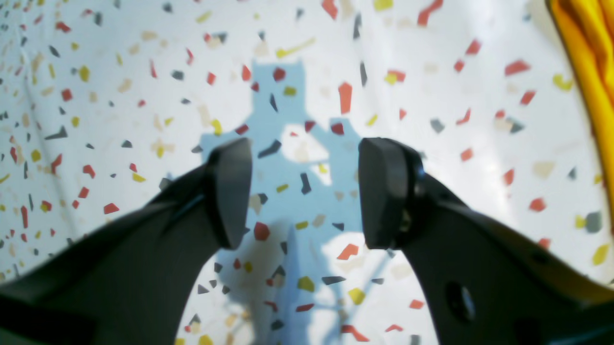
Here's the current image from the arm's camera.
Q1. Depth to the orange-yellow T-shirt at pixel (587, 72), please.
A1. about 141 mm

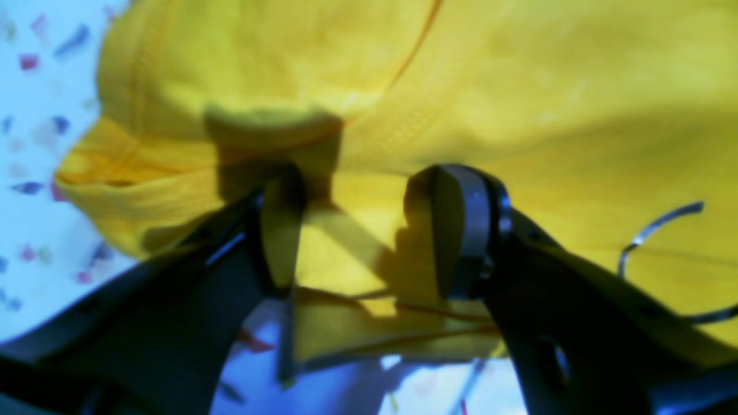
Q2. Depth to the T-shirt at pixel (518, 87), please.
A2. about 110 mm

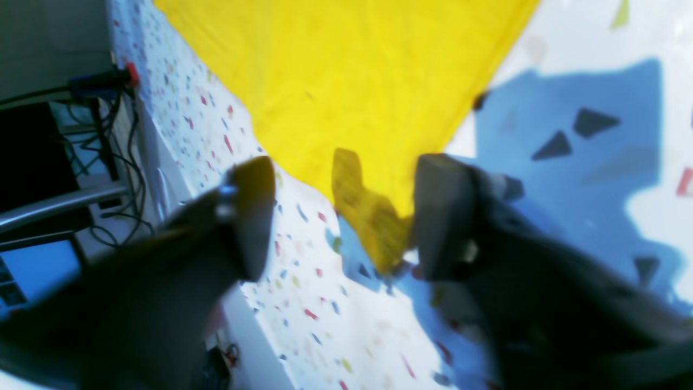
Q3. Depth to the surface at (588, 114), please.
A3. about 67 mm

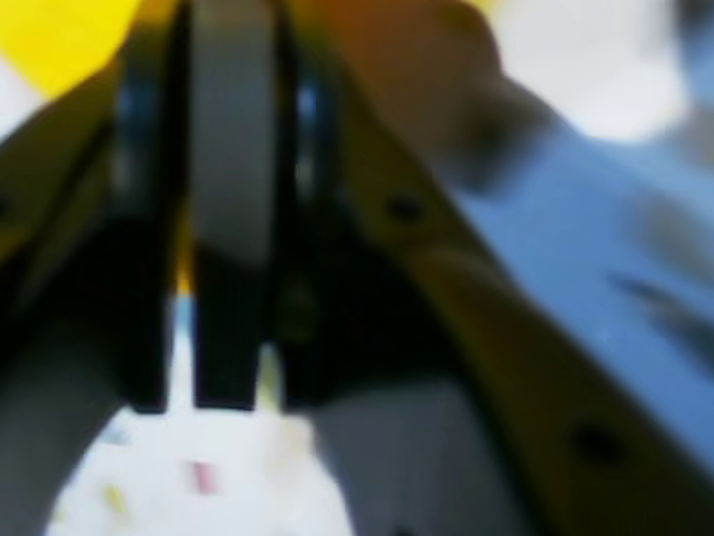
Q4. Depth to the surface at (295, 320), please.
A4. about 98 mm

